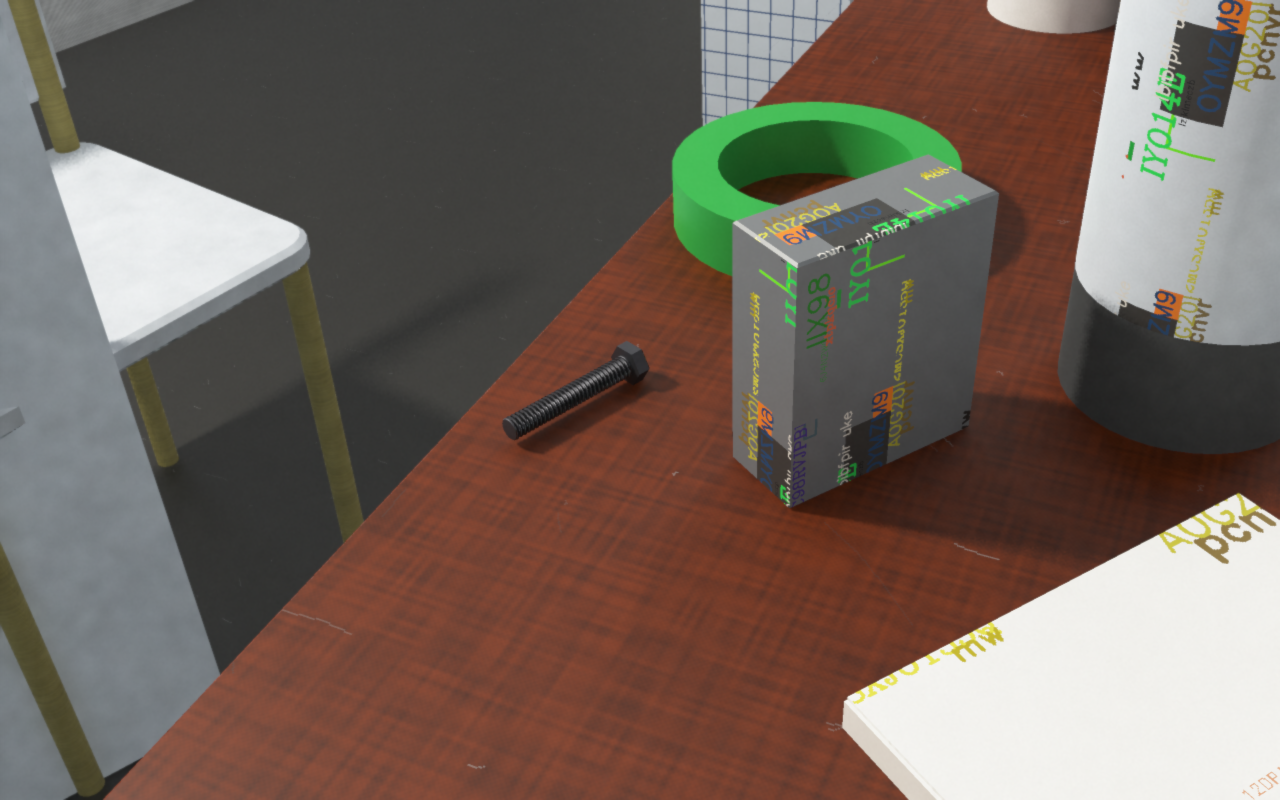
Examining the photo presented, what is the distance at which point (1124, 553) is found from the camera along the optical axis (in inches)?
14.18

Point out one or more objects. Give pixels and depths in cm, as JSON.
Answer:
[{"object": "box", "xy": [857, 324], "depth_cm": 37.0}]

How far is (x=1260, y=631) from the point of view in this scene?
336mm

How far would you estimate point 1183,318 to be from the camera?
384 millimetres

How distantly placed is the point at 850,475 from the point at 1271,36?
162 millimetres

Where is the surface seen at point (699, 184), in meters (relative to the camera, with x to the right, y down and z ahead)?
(0.023, -0.082, 0.511)

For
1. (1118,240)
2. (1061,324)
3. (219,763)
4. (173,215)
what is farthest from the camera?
(173,215)

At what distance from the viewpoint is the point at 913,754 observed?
12.20 inches

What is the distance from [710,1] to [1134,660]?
188.1 centimetres

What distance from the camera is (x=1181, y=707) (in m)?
0.318

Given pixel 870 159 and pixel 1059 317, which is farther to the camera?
pixel 870 159

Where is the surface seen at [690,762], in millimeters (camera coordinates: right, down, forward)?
(12, 87, 324)

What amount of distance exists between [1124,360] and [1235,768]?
0.456 feet

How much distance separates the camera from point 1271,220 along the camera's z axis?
0.360 meters

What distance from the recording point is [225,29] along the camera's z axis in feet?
10.155

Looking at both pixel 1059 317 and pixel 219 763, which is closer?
pixel 219 763

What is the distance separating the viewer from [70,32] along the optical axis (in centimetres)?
303.5

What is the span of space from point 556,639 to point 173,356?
5.877 ft
